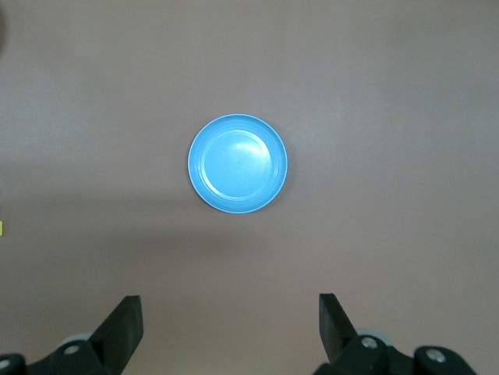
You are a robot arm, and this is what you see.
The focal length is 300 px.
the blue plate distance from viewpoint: 24.3 inches
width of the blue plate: 7.8 inches
